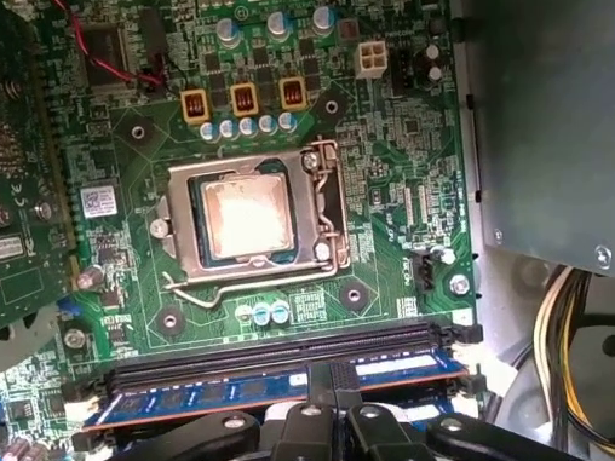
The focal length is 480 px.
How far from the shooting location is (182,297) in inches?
7.46

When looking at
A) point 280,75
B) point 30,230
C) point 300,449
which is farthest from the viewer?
point 280,75

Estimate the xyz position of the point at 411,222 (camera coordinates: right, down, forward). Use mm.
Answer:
(41, -3, 194)

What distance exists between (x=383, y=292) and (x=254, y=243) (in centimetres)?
5.6

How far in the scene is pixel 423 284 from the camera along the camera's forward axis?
0.635ft

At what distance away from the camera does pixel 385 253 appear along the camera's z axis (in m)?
0.194

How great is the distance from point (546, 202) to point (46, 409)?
205 millimetres

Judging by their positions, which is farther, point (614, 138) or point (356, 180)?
point (356, 180)

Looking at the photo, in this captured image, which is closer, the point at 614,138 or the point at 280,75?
the point at 614,138

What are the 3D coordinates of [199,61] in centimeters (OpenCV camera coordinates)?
(-4.1, -6.4, 18.3)

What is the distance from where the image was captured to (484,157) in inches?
7.66

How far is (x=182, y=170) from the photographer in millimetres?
183

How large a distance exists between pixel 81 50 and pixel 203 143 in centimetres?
5.7

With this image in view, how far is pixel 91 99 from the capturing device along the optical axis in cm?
18.2

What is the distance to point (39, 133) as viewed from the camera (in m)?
0.169

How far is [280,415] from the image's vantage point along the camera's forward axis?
5.02 inches

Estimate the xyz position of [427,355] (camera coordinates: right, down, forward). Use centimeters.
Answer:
(4.6, 4.8, 18.4)

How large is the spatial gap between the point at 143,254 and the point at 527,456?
147 millimetres

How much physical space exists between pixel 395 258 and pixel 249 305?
0.202ft

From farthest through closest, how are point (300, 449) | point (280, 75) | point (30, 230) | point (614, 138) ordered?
point (280, 75)
point (30, 230)
point (614, 138)
point (300, 449)

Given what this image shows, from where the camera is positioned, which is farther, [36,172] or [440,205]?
[440,205]

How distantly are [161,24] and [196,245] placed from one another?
84 mm

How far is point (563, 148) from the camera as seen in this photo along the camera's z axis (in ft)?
0.470
